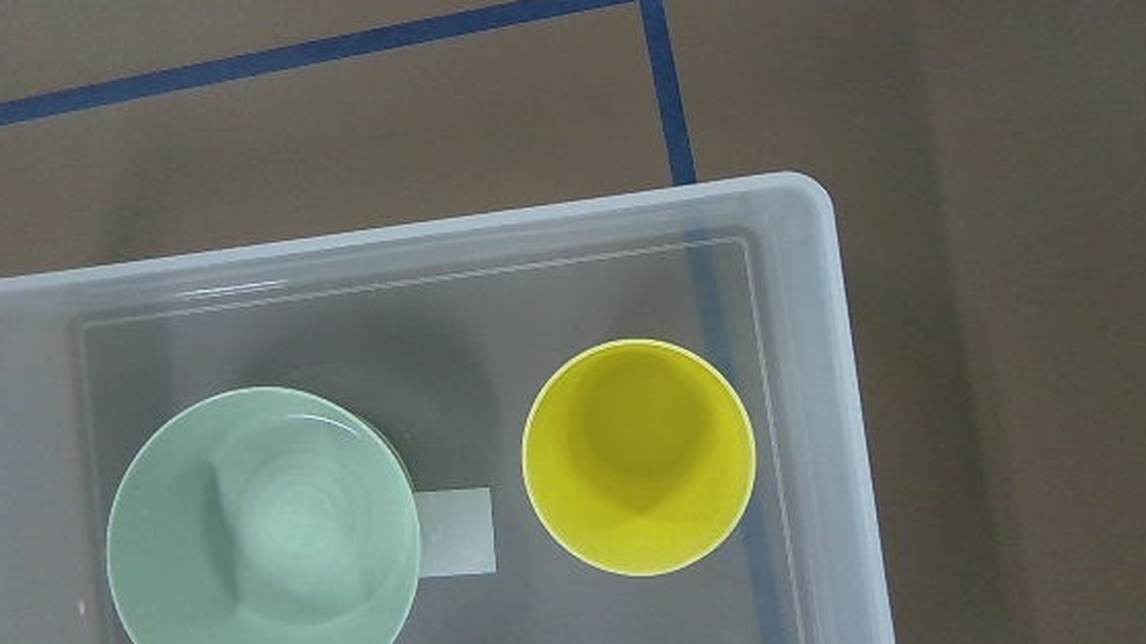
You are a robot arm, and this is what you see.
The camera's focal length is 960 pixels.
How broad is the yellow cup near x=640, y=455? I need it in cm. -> Around 7.7 cm, I'd say.
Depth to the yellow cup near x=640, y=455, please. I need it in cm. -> Roughly 38.7 cm.
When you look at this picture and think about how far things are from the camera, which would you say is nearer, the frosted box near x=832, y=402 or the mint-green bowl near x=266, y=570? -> It's the frosted box.
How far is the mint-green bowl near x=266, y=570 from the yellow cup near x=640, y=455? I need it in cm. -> Straight line: 16.0 cm.
